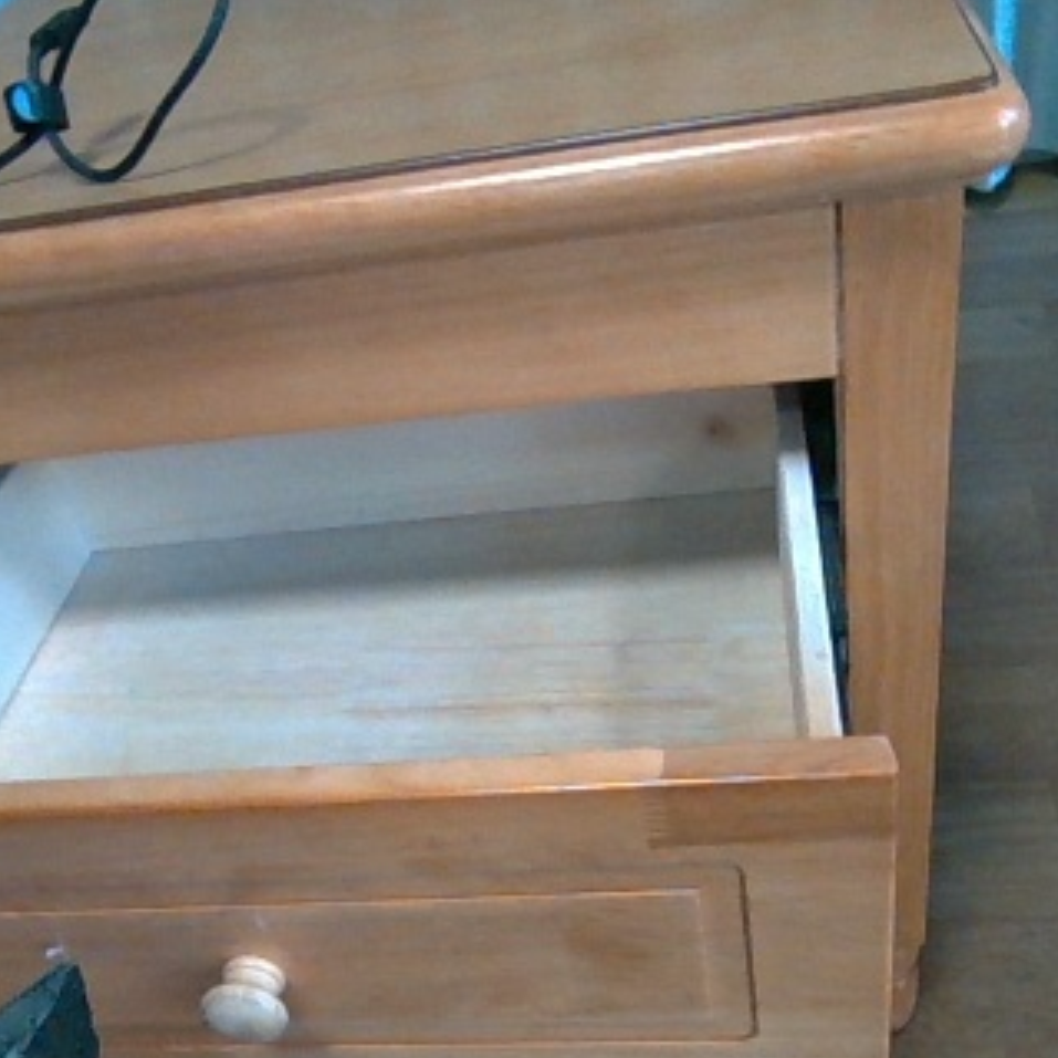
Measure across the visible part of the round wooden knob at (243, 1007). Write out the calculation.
Real span ~ 2.4 cm
Edge pixels: (243, 956), (243, 1039)
Span in pixels = 1039 - 956 = 83 px
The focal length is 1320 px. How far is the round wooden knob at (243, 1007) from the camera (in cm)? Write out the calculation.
Depth = focal length * real span / span in pixels = 1320 * 2.4 / 83 = 38.2 cm
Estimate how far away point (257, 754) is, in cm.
52.2
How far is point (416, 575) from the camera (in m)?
0.590
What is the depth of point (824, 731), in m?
0.376
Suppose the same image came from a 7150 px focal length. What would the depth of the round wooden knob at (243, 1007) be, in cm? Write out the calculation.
Depth = focal length * real span / span in pixels = 7150 * 2.4 / 83 = 206.7 cm
